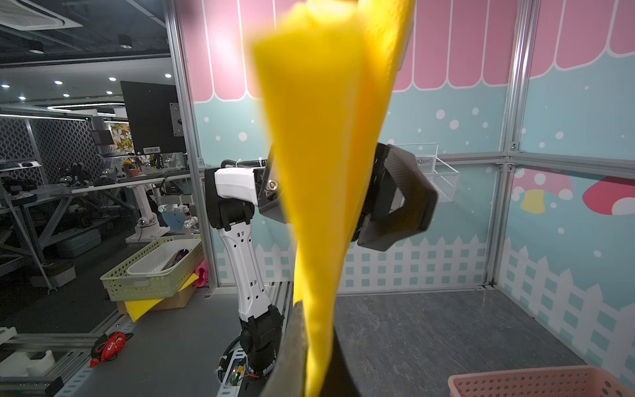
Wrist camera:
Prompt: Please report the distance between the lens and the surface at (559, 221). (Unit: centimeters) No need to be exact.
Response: 59 cm, roughly.

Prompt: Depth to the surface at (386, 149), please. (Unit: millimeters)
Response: It's about 146 mm away.

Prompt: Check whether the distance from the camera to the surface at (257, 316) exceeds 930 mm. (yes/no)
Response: no

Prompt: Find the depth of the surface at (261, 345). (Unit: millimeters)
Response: Close to 474 mm.

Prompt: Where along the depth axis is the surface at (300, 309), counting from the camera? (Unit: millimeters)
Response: Looks like 84 mm.

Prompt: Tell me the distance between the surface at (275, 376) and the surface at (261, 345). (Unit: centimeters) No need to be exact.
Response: Just about 50 cm.

